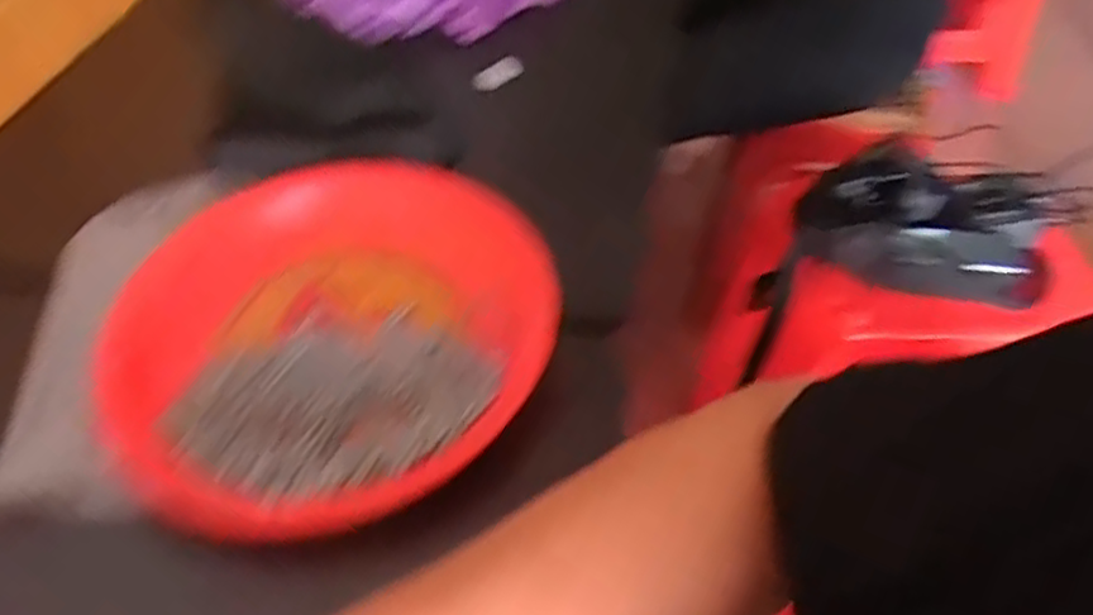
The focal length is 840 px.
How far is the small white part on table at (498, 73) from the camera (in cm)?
64.5
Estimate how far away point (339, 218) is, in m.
0.401
